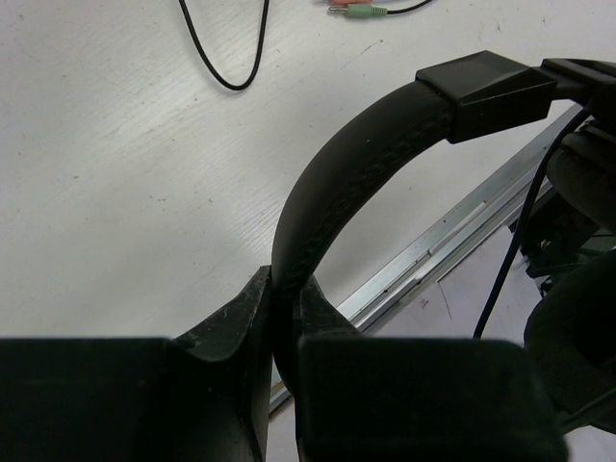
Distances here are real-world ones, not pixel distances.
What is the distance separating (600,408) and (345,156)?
5.64 inches

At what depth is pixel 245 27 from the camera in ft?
0.881

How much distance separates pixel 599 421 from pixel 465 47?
0.293 metres

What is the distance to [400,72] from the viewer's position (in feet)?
1.010

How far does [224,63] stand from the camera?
0.879ft

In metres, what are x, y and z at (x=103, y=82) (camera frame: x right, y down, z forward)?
(-0.131, -0.101, 0.248)

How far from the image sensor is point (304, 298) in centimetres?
10.6

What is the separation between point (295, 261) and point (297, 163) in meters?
0.201

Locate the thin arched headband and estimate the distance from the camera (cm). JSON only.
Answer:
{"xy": [357, 164], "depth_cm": 9.2}

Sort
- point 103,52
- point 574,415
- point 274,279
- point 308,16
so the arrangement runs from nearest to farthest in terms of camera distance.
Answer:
point 274,279 < point 574,415 < point 103,52 < point 308,16

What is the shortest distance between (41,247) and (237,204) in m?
0.134

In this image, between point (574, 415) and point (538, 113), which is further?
point (574, 415)

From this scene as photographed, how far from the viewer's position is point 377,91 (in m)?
0.305

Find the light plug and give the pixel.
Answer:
(360, 10)

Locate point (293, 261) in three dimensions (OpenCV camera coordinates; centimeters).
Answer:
(-0.2, 0.7, 10.3)

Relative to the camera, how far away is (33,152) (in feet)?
0.793

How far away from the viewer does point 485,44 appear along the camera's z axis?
32.7 cm

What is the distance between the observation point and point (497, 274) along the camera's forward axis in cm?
36.4

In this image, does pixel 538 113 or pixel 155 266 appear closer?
pixel 538 113
